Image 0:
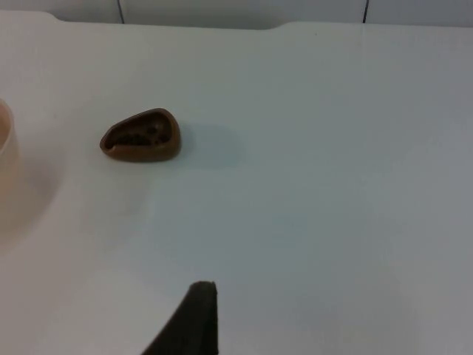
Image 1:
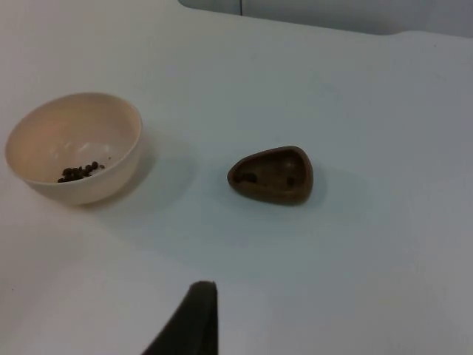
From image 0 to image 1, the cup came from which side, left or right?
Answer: left
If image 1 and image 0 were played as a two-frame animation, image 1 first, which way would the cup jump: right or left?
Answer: left
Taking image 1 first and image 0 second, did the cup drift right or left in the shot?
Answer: left
